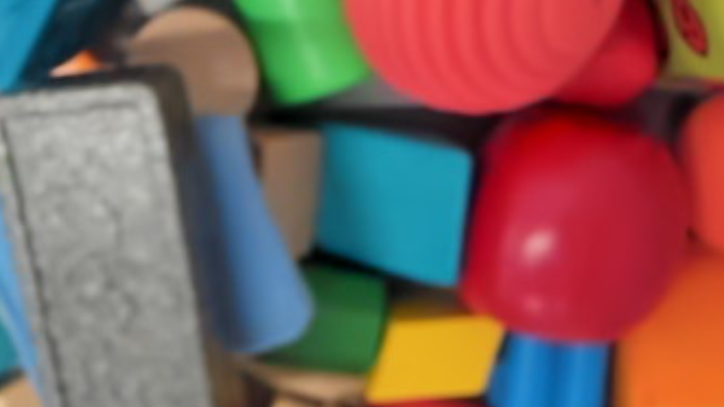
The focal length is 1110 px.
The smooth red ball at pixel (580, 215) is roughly 70 mm across.
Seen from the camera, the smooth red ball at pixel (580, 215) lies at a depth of 342 mm.
